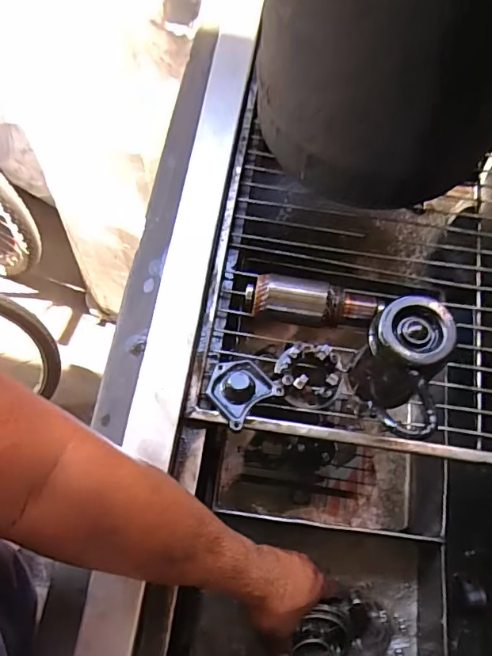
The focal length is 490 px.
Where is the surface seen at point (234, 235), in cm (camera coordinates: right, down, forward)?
(-1.5, -10.1, 59.5)

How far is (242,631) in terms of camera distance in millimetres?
522

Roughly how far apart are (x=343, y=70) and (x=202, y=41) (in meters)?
0.287

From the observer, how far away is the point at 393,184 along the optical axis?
0.565 metres

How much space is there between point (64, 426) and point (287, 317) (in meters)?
0.282

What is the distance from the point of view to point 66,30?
100.2 centimetres

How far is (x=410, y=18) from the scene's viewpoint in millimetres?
400

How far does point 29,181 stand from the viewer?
1.536m

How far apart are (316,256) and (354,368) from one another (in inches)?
6.09

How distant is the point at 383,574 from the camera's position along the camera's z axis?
56.0cm

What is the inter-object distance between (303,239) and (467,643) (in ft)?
1.778

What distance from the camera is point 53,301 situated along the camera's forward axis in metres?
1.497

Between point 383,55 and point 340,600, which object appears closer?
point 383,55

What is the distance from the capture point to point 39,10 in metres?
0.979

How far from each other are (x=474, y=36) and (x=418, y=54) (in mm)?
41

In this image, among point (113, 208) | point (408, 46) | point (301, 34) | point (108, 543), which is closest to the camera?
point (108, 543)

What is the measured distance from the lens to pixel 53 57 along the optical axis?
1.001 m

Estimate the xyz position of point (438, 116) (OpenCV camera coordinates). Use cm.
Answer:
(18.0, -19.0, 48.9)

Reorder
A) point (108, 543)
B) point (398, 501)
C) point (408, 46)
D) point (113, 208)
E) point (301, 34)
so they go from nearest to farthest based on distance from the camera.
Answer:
point (108, 543) < point (408, 46) < point (301, 34) < point (398, 501) < point (113, 208)

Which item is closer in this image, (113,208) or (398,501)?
(398,501)

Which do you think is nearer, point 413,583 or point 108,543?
point 108,543

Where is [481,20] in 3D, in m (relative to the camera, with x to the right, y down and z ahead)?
(0.176, -0.224, 0.403)

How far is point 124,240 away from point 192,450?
75.3 centimetres
